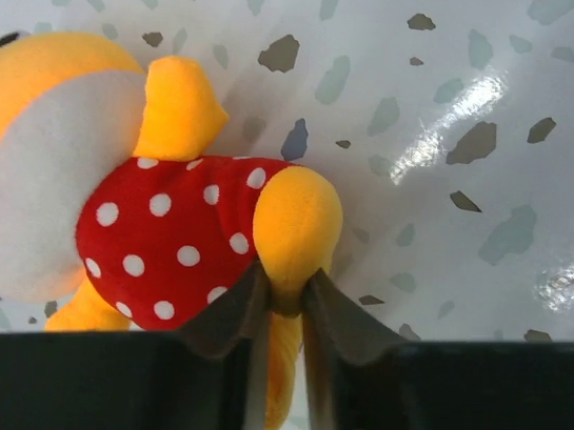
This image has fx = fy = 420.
more distant: the spot at pixel (499, 149) or the spot at pixel (265, 137):
The spot at pixel (265, 137).
the spot at pixel (113, 216) camera distance:
0.143 meters.
the spot at pixel (236, 325) depth estimate:
0.085 meters.
the spot at pixel (222, 121) z-depth:
0.162 meters.
distance between the spot at pixel (222, 121) and the spot at pixel (356, 295):
0.094 meters.
camera range to the spot at pixel (356, 295):
0.183 meters.
